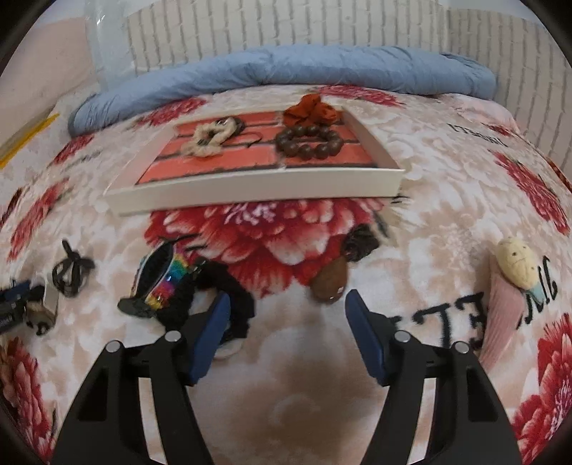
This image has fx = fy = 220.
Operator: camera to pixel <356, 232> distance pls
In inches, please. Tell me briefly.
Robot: Depth: 6.7 in.
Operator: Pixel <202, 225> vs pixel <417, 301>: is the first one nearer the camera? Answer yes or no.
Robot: No
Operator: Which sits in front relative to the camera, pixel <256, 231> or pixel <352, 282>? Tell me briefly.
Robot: Pixel <352, 282> is nearer the lens.
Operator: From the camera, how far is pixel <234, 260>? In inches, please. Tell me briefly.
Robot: 6.7 in.
